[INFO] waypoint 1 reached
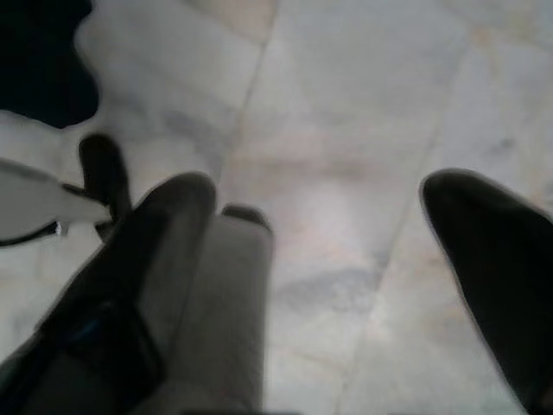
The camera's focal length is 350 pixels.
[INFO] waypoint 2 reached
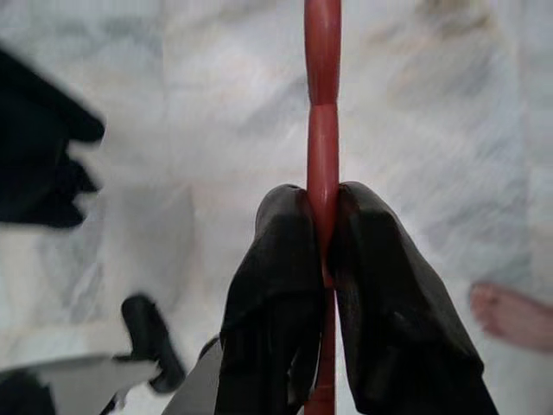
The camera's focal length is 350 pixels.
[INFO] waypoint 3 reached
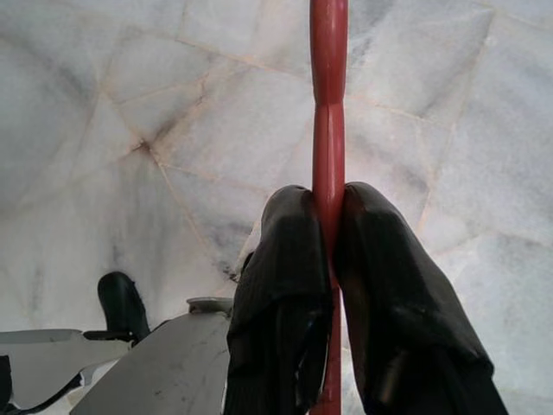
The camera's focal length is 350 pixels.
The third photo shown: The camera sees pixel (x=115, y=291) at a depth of 61.4 cm.
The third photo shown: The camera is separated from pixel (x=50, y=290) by 66.1 cm.
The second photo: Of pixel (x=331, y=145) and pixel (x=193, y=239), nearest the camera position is pixel (x=331, y=145).
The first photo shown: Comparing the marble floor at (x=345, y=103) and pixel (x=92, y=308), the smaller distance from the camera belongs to pixel (x=92, y=308).
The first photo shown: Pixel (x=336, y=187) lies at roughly 60.3 cm from the camera.
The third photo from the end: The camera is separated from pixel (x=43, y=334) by 6.7 cm.
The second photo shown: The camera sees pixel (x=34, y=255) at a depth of 70.2 cm.
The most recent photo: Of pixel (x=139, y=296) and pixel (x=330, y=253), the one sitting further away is pixel (x=139, y=296).
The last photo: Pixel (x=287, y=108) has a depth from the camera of 66.3 cm.
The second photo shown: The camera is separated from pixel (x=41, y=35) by 75.8 cm.
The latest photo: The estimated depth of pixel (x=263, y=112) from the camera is 66.4 cm.
